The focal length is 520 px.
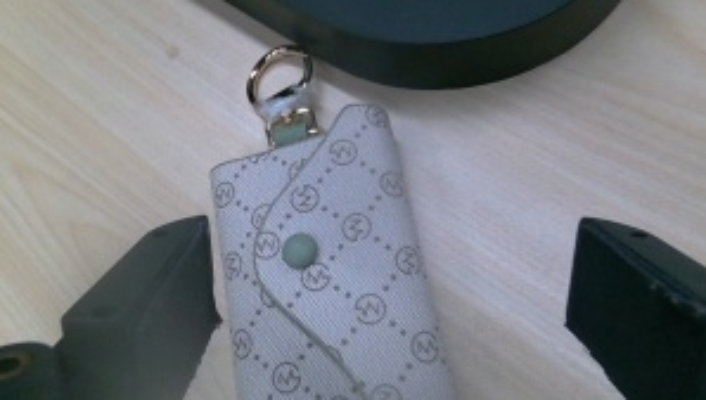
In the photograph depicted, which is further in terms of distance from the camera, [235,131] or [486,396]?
[235,131]

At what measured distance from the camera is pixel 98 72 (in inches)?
8.81

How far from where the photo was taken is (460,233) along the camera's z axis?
0.171 m

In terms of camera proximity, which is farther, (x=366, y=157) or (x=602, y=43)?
(x=602, y=43)

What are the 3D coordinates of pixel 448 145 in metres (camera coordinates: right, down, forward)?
(0.033, -0.019, 0.181)

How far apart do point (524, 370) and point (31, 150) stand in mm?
213

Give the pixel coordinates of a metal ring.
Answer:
(276, 72)

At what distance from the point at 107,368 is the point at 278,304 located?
3.28 inches

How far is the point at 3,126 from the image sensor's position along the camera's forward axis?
0.226 m

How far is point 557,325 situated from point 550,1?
114 millimetres

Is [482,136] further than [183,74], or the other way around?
[183,74]

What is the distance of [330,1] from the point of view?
0.208m

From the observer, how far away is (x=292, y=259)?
0.148 metres

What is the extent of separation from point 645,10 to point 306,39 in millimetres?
120

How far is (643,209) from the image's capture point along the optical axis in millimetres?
162

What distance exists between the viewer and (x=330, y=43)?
0.606 feet

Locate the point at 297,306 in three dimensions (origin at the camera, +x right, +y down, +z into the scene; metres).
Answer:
(-0.016, 0.030, 0.144)

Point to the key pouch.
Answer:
[335,301]

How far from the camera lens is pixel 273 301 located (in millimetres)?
149
